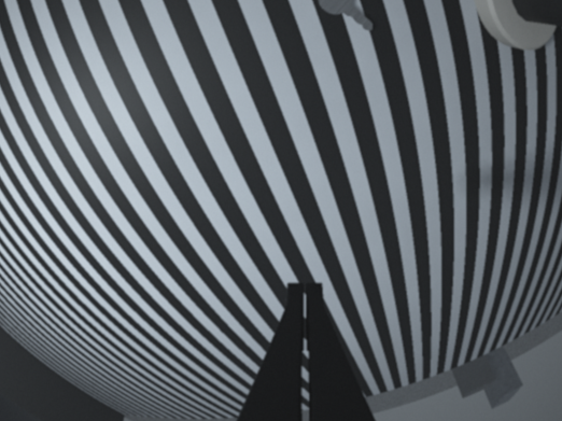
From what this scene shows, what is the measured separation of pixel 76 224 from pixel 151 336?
0.203 m

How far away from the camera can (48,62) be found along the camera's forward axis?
174 millimetres

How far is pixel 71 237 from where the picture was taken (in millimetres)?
276

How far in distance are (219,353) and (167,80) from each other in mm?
370

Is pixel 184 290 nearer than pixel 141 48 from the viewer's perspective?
No

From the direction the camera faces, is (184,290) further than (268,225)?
Yes

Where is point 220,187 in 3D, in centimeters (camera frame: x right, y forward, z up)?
(-5.1, 24.4, 1.9)

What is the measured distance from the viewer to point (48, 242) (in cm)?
28.2

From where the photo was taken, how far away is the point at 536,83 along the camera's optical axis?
0.182 m

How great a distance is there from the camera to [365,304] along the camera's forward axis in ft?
1.103

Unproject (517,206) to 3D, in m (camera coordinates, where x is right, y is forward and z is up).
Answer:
(0.267, 0.261, 0.001)

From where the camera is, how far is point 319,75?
19.3 centimetres

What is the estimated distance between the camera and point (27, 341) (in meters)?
0.455

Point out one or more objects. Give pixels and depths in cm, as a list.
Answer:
- key (341, 3): 16.0 cm

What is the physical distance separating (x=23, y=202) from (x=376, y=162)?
0.377m

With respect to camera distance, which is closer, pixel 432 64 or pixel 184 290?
pixel 432 64

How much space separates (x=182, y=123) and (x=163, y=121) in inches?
0.64

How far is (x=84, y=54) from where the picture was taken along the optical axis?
174 mm
